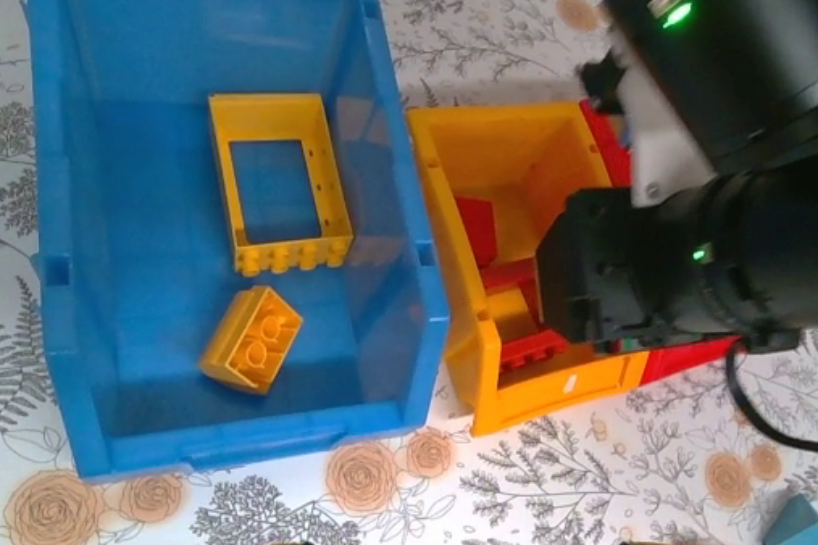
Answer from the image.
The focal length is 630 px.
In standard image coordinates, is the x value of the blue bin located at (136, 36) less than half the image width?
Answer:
yes
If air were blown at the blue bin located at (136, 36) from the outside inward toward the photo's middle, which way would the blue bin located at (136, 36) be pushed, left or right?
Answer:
right
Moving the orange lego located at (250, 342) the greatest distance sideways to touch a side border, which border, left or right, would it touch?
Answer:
right
